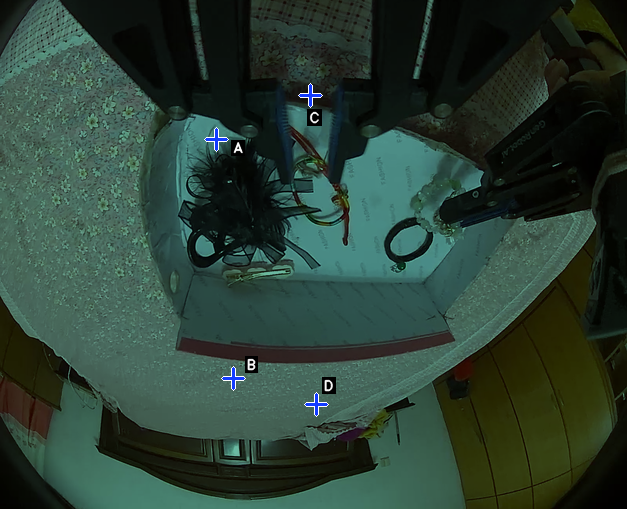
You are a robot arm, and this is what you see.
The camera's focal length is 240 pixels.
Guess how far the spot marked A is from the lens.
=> 134 mm
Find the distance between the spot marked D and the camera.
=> 678 mm
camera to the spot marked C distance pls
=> 125 mm
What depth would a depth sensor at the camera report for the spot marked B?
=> 399 mm
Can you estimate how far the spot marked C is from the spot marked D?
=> 855 mm
